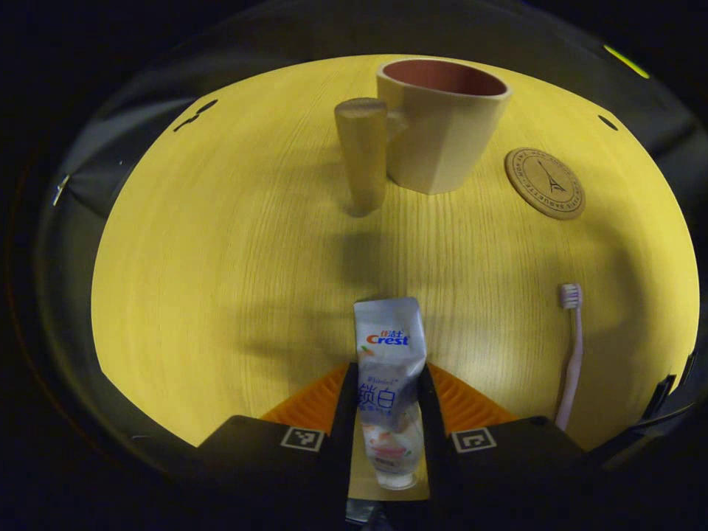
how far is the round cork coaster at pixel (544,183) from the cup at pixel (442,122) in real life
0.140 meters.
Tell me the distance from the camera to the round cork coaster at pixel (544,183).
0.154 meters.
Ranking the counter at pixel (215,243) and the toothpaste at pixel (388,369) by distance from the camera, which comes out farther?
The counter.
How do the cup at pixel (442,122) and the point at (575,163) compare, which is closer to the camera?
The cup at pixel (442,122).
